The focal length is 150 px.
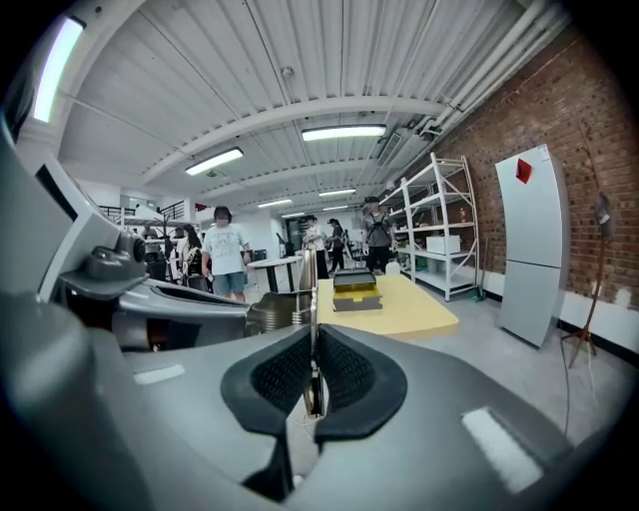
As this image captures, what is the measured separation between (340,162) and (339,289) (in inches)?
257.44

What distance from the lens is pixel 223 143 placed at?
3574 mm

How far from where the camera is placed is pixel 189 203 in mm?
5852

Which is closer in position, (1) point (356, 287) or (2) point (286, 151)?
(1) point (356, 287)

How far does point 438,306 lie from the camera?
2.685 ft

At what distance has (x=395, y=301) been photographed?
1026mm

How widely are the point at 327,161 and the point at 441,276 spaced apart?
20.347 feet

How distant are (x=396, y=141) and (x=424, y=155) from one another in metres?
1.405

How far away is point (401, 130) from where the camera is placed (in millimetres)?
3691

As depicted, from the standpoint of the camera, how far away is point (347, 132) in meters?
3.266

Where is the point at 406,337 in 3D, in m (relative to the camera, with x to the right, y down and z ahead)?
(0.438, 0.454, 0.659)

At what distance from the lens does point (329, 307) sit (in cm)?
106.3

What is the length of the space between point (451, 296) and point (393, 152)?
5151 mm

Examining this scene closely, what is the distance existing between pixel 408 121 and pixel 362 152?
2281mm

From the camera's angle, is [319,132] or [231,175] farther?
[231,175]

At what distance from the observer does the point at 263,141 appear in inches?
159.05

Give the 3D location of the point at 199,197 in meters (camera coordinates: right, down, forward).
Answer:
(-6.646, -2.882, 6.568)

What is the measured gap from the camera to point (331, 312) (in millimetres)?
979

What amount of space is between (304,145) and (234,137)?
234.0cm

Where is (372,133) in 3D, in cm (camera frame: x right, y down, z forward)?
(134.4, -311.7, 330.6)

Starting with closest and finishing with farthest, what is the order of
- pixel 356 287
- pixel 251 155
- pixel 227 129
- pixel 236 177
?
pixel 356 287
pixel 227 129
pixel 251 155
pixel 236 177

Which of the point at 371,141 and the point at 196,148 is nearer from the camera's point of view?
the point at 196,148

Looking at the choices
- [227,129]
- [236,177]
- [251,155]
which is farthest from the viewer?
[236,177]
